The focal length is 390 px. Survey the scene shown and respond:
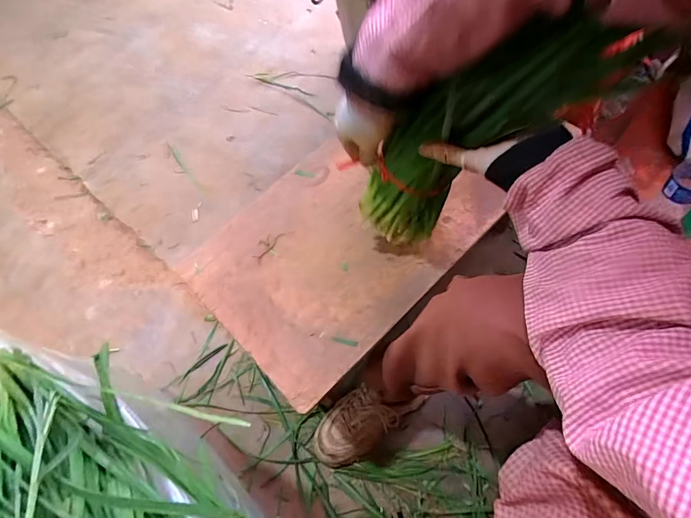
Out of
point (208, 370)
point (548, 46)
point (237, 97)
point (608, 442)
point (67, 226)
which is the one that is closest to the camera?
point (608, 442)

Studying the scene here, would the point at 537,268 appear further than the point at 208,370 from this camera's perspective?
No

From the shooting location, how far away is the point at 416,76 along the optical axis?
0.312 m

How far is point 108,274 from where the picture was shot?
0.876 metres

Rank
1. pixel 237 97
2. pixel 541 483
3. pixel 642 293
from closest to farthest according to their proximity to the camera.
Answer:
pixel 642 293
pixel 541 483
pixel 237 97

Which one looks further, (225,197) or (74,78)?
(74,78)

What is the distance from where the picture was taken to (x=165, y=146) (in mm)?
1032

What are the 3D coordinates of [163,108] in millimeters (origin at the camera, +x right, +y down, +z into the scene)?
(-512, -423, 1083)

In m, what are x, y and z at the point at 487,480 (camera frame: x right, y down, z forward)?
(0.239, 0.372, 0.647)

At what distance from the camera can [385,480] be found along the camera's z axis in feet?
2.157

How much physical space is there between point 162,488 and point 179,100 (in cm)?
105.7

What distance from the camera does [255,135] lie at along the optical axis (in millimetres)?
1024

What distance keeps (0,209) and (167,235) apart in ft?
1.378

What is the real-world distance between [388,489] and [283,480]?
0.182m

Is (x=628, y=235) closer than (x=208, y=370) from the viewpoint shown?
Yes

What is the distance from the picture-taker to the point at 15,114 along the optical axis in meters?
1.097

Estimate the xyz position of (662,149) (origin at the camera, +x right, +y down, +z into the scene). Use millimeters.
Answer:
(685, -237, 832)

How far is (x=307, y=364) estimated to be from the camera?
482 millimetres

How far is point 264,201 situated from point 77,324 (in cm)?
52.6

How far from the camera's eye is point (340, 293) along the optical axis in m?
0.518

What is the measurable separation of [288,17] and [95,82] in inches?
24.29

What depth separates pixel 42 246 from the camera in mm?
888

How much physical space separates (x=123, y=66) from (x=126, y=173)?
0.401m
